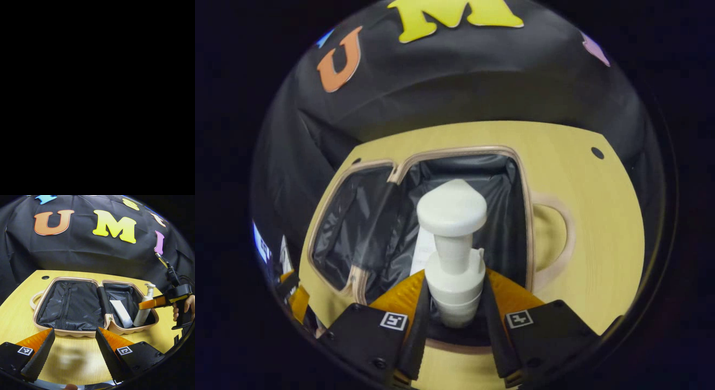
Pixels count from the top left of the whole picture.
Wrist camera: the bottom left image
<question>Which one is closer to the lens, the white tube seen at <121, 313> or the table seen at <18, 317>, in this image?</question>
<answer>table</answer>
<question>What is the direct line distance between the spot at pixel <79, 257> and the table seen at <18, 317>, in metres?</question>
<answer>0.549</answer>
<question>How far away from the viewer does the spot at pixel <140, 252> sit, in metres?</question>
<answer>0.579</answer>
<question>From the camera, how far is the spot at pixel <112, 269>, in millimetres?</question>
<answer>657</answer>
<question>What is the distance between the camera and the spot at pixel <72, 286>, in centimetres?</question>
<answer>35.9</answer>
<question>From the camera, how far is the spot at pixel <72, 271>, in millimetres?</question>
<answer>604</answer>
